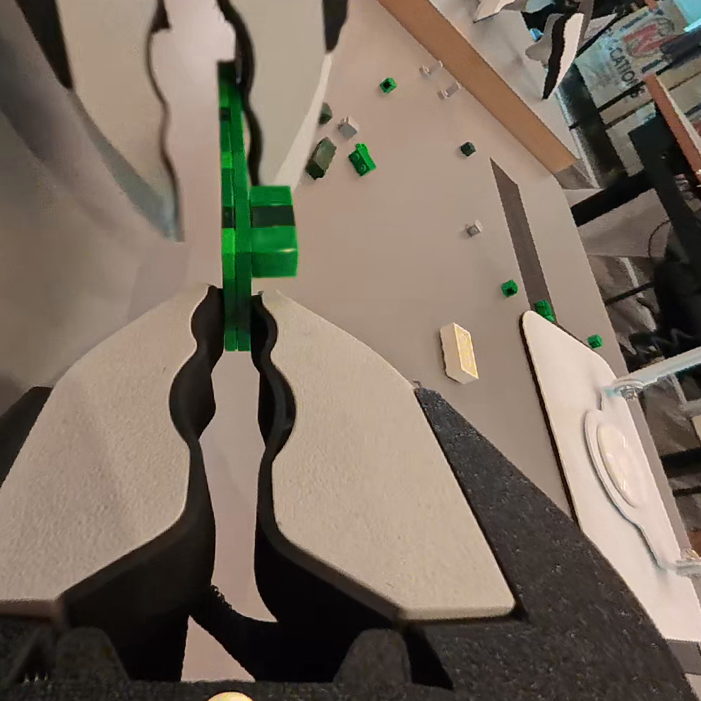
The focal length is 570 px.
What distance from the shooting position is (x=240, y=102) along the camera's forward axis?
0.153 meters

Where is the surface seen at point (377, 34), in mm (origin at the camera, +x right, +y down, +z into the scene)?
(17, -274, 497)

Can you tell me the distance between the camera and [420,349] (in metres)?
0.338

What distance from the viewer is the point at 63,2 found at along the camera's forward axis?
13.2 cm

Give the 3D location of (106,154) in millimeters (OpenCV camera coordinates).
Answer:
(-73, -58, 155)

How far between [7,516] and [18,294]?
0.386ft

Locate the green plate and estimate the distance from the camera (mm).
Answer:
(234, 246), 117 mm

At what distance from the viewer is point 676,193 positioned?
6.342ft

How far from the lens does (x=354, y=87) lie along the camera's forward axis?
416 mm

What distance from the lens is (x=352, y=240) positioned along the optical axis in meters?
0.329

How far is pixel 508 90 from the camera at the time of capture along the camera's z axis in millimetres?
641

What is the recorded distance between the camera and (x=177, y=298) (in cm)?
11.3
